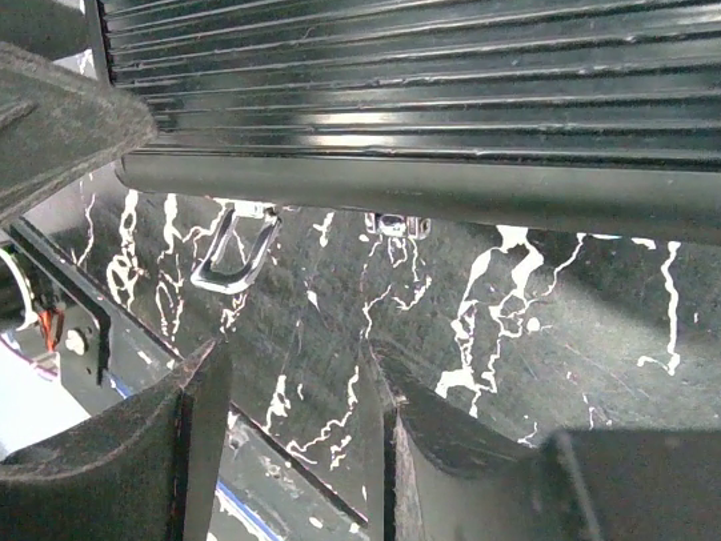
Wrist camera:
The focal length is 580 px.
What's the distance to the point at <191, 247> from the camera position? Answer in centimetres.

around 29.7 cm

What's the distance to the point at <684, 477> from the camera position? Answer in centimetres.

around 3.4 cm

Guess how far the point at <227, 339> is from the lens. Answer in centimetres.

around 30.4 cm

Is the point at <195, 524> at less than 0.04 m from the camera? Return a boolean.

false

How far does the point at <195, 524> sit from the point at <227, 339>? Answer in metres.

around 0.203 m

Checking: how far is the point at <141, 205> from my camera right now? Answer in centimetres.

around 31.1 cm

